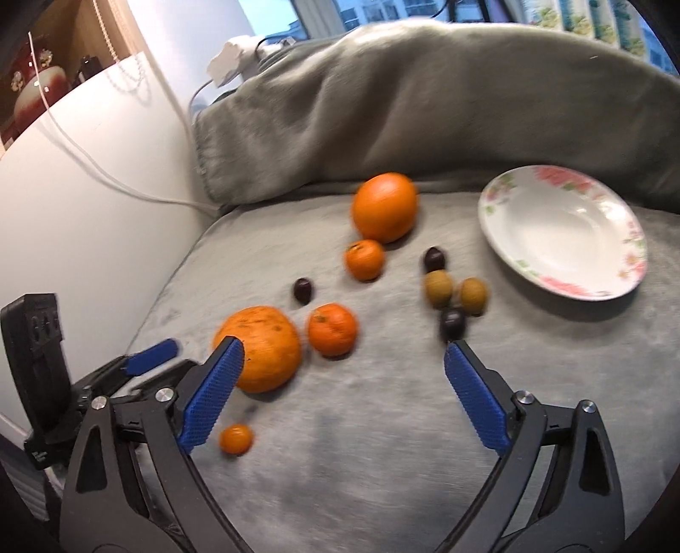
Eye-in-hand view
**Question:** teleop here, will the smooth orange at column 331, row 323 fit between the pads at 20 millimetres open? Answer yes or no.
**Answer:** no

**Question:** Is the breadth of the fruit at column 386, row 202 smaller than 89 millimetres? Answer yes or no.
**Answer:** yes

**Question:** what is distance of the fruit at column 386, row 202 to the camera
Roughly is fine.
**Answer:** 227 millimetres

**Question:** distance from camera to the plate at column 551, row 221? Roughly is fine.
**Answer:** 197 millimetres

